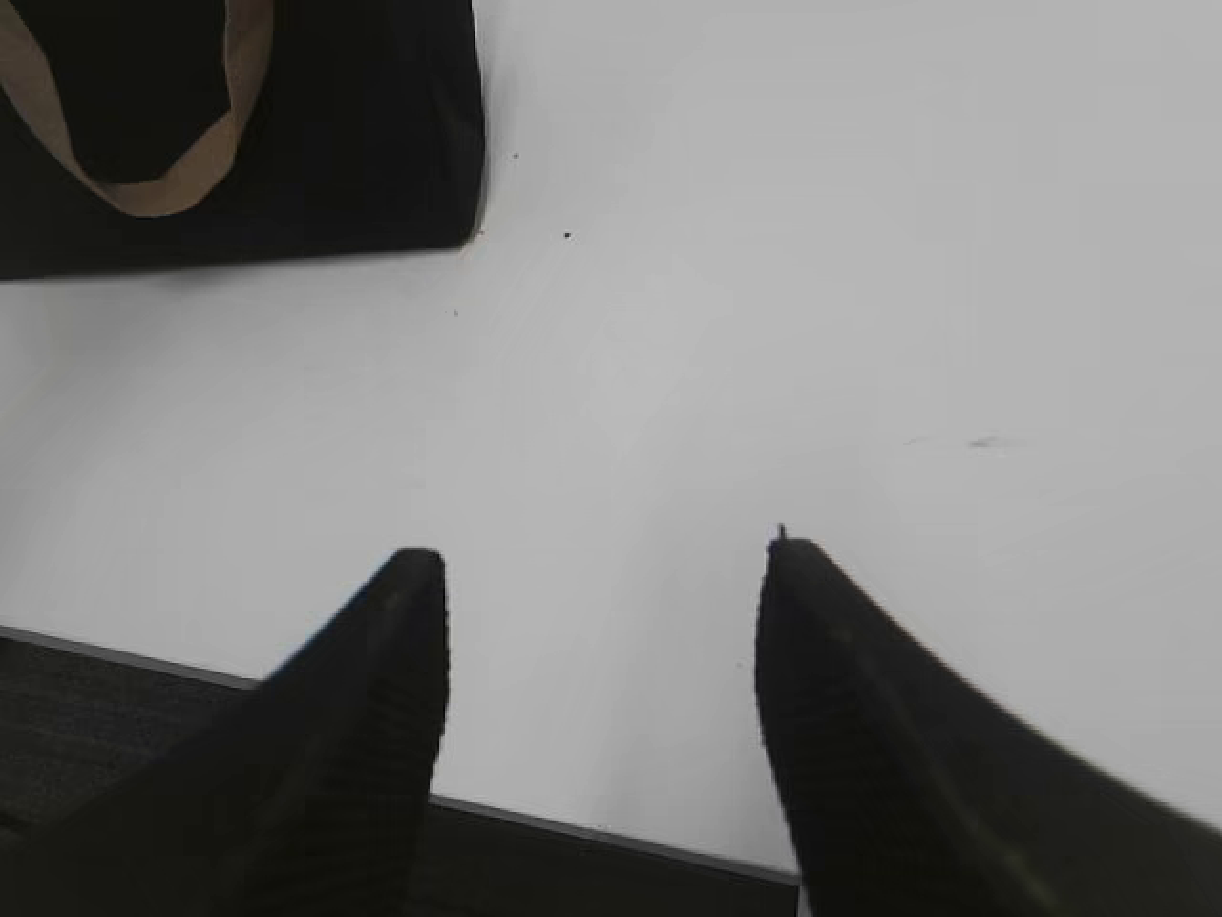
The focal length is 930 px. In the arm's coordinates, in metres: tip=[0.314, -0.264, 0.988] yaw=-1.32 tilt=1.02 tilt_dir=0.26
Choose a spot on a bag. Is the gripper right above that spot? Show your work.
Bag: pixel (184, 132)
Where the gripper would land: (607, 892)
Gap right in the picture: about -0.182 m
Gap up in the picture: about 0.298 m
Picture right, in the arm's axes = (cos(yaw), sin(yaw)) = (cos(-1.32), sin(-1.32)) = (0.248, -0.969)
Picture up, in the arm's axes = (-sin(yaw), cos(yaw)) = (0.969, 0.248)
Move = gap right * picture right + gap up * picture up = -0.182 * (0.248, -0.969) + 0.298 * (0.969, 0.248) = (0.244, 0.250) m
New position = tip + move = (0.314, -0.264) + (0.244, 0.250) = (0.558, -0.014) m
Distance to move = sqrt(0.244^2 + 0.250^2) = 0.349 m
Lined up (within 0.02 m)? 0.349 >= 0.02, so no
